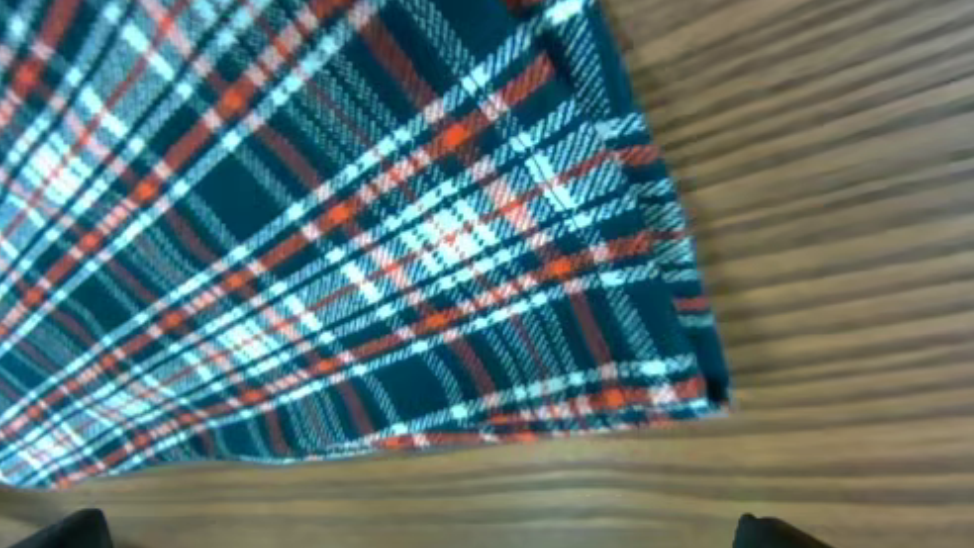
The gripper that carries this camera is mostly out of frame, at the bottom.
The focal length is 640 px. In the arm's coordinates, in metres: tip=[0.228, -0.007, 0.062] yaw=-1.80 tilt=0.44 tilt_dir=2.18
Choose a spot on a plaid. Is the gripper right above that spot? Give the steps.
Plaid: at (248, 210)
Where the gripper would land: (535, 252)
Gap right in the picture ≈ -0.075 m
Gap up in the picture ≈ -0.005 m (as if seen from straight overhead; perspective puts the point's pixel above the landing spot)
Picture right, in the arm's axes = (cos(yaw), sin(yaw)) = (cos(-1.80), sin(-1.80)) = (-0.227, -0.974)
Picture up, in the arm's axes = (-sin(yaw), cos(yaw)) = (0.974, -0.227)
Move = gap right × picture right + gap up × picture up = -0.075 × (-0.227, -0.974) + (-0.005) × (0.974, -0.227) = (0.012, 0.074) m
Goal = tip + move = (0.228, -0.007) + (0.012, 0.074) = (0.240, 0.067) m
Distance to move = √(0.012² + 0.074²) = 0.075 m
Lined up (within 0.02 m)? 0.075 ≥ 0.02, so no
